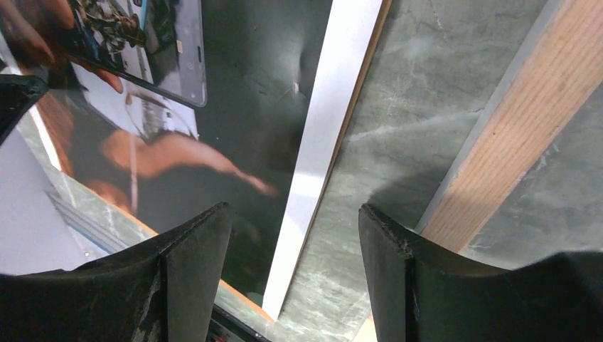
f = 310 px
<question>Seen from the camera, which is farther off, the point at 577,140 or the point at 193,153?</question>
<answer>In this photo, of the point at 577,140 and the point at 193,153, the more distant one is the point at 193,153.</answer>
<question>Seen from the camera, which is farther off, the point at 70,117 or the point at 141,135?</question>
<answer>In this photo, of the point at 70,117 and the point at 141,135, the more distant one is the point at 70,117.</answer>
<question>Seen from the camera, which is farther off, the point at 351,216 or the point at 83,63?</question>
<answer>In this photo, of the point at 351,216 and the point at 83,63, the more distant one is the point at 83,63.</answer>
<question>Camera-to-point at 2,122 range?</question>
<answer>Judging by eye, the point at 2,122 is 22.7 cm from the camera.</answer>
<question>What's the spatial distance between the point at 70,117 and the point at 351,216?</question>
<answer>Straight-line distance, the point at 70,117 to the point at 351,216: 25.6 cm.</answer>
